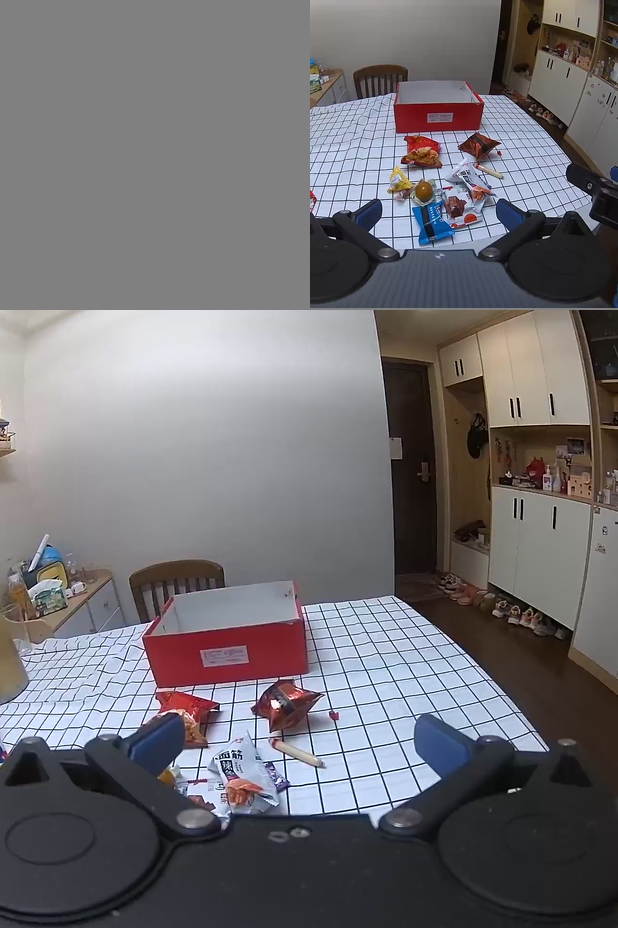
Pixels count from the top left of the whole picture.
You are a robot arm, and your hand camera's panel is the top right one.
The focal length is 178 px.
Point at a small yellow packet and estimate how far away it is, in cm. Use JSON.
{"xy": [398, 181], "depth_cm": 37.7}
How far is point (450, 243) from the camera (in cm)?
31.0
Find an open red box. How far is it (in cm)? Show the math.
Position in the image: (438, 116)
Edges: (393, 107), (483, 103)
Apparent span = sqrt((483 - 393)^2 + (107 - 103)^2) = 90 px
Real span: about 27.4 cm
Distance from the camera = focal length * real span / apparent span = 178 * 27.4 / 90 = 54.2 cm
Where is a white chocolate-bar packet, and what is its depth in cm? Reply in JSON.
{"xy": [460, 208], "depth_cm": 33.7}
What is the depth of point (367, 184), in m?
0.41
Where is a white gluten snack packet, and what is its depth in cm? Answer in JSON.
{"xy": [469, 180], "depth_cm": 38.5}
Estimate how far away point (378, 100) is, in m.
0.73
